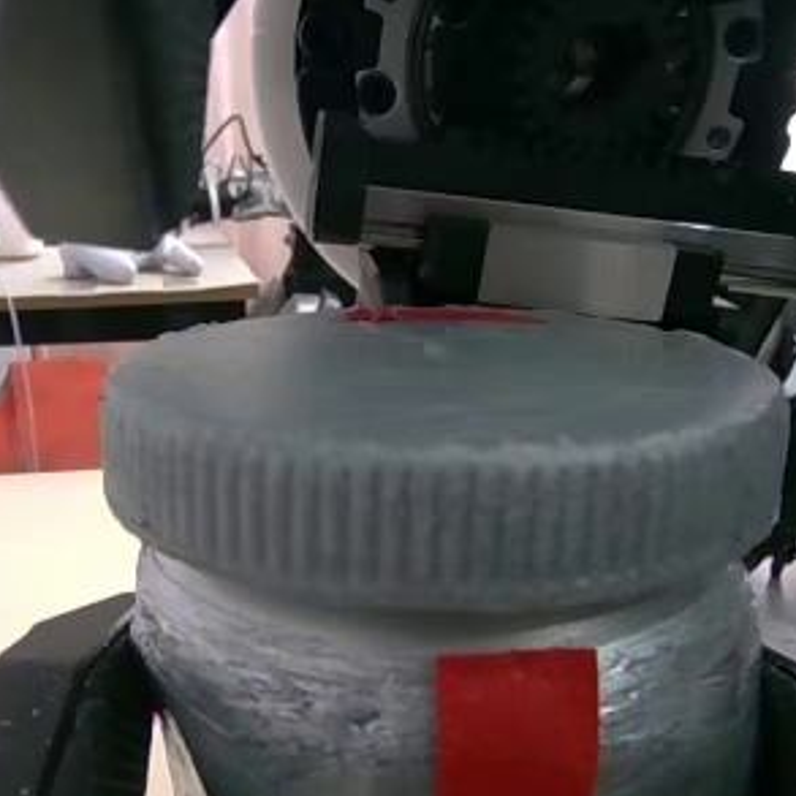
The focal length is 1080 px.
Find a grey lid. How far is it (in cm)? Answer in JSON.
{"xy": [550, 463], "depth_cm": 6.2}
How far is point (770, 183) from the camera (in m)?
0.109
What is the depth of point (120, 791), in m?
0.086
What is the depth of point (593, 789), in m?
0.069
